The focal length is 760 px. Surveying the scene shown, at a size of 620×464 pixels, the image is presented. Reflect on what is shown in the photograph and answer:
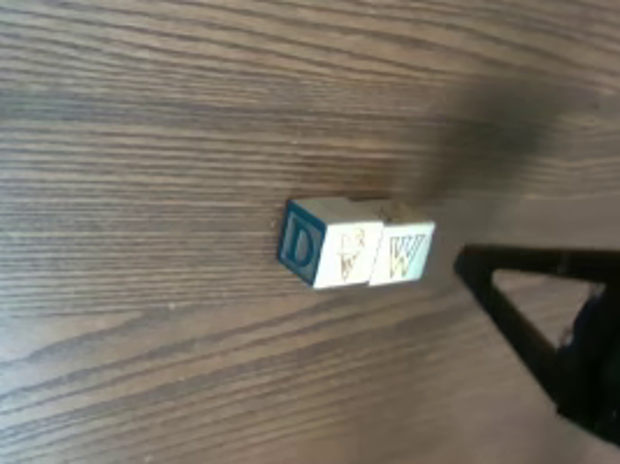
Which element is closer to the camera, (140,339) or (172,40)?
(172,40)

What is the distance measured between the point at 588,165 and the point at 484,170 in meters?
0.080

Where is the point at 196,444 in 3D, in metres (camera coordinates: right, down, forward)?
(-0.056, 0.104, 0.365)

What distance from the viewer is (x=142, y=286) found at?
30.8 cm

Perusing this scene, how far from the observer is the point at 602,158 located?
455 millimetres

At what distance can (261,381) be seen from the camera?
37.3 centimetres

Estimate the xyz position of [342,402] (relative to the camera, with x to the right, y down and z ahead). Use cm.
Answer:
(1.6, 9.2, 41.6)

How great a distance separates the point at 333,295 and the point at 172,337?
0.086 metres

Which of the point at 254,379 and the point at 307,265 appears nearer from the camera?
the point at 307,265

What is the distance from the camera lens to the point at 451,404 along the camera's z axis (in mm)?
475

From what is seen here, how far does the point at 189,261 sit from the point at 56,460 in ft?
0.355

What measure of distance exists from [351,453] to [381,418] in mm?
26

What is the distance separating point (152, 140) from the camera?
284 mm

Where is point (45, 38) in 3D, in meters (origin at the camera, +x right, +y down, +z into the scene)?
(-0.089, -0.066, 0.243)

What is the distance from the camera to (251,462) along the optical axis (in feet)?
1.293

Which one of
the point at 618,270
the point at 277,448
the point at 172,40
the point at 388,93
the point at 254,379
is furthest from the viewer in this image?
the point at 277,448

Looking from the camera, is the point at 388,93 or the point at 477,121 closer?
the point at 388,93

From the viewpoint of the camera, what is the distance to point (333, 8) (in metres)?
0.308

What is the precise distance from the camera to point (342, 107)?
33.2cm

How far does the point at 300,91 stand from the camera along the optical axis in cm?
31.5

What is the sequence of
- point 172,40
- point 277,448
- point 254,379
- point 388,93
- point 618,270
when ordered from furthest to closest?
point 277,448, point 254,379, point 388,93, point 618,270, point 172,40

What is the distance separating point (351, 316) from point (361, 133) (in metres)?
0.098
